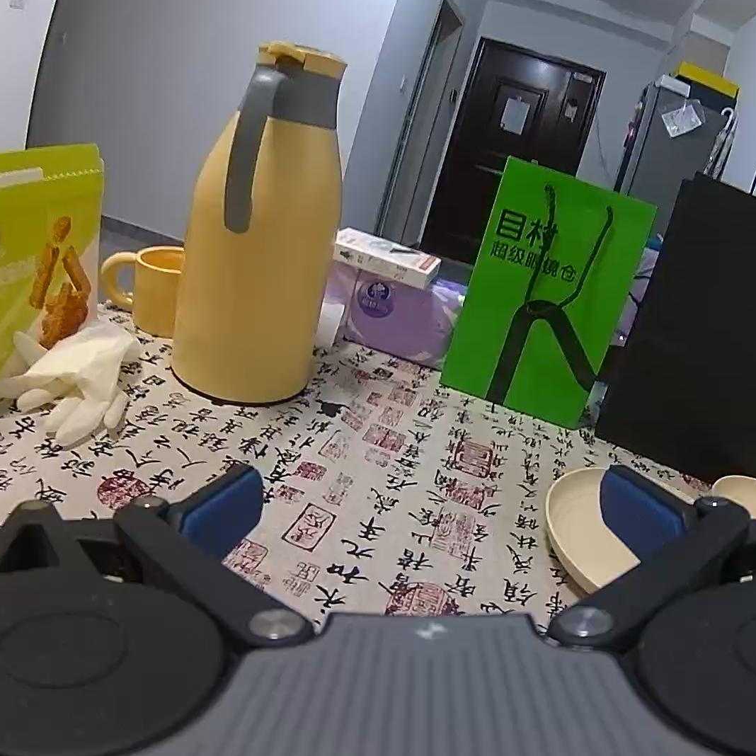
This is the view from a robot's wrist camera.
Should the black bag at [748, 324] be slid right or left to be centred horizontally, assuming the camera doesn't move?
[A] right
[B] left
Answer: [B] left
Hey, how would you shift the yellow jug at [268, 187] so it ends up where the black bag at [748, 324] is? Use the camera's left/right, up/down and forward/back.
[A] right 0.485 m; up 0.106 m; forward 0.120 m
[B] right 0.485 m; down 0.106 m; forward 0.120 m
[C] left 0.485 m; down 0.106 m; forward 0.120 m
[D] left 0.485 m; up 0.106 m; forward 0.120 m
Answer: [B] right 0.485 m; down 0.106 m; forward 0.120 m
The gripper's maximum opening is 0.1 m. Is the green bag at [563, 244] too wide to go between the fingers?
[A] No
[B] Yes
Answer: [B] Yes
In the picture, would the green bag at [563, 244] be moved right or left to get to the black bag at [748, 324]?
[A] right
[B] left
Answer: [A] right
